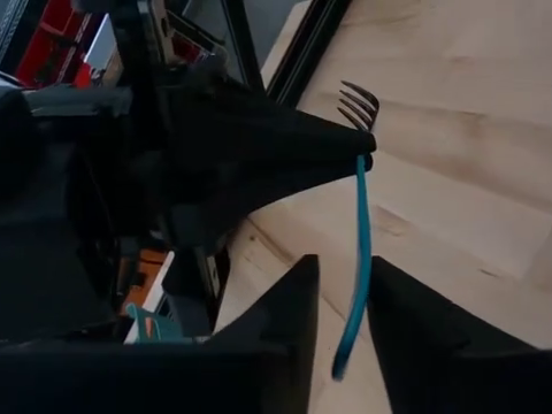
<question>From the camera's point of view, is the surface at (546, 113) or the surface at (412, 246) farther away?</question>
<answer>the surface at (412, 246)</answer>
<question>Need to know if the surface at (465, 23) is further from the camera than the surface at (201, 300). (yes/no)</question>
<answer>yes</answer>
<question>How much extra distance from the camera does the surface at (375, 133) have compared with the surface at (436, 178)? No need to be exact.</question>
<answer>around 8 cm</answer>
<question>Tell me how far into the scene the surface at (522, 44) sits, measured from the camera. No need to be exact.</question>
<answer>around 24 cm</answer>
